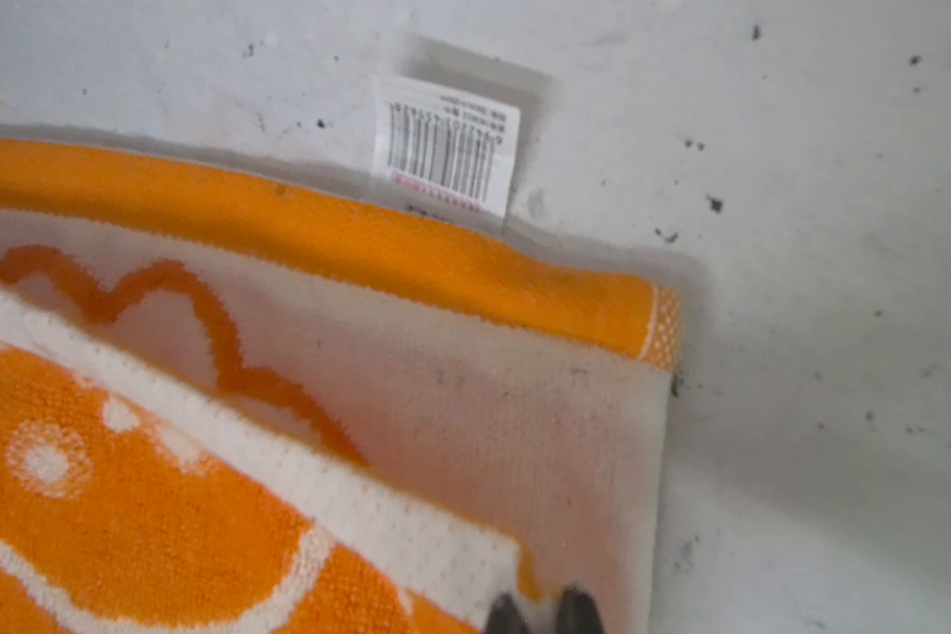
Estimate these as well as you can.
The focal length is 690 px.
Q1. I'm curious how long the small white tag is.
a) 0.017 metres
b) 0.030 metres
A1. b)

